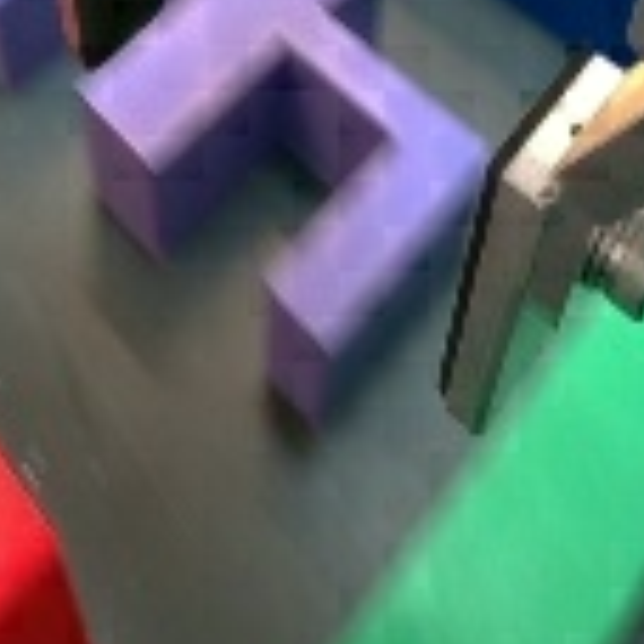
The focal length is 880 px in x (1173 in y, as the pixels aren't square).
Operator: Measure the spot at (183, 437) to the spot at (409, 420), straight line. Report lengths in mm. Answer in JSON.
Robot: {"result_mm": 61}
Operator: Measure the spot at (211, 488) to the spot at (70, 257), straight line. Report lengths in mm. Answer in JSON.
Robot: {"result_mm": 72}
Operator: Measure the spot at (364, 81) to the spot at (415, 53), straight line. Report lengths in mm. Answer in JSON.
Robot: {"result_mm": 58}
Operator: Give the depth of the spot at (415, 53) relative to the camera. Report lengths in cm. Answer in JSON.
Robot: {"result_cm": 30.4}
